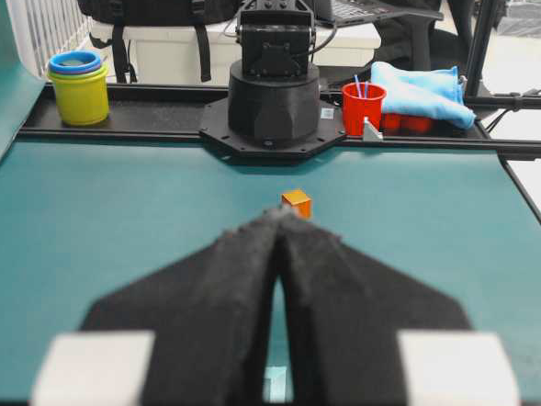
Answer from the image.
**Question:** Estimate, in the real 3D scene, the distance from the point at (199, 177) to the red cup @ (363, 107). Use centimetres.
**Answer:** ~25.7 centimetres

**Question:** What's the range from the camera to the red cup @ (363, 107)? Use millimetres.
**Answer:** ~823 millimetres

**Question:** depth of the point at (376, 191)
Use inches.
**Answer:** ~28.7 inches

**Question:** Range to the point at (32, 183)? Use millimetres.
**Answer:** ~713 millimetres

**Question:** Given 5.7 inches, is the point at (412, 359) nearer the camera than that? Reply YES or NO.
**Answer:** YES

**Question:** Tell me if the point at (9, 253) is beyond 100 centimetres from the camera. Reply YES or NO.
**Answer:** NO

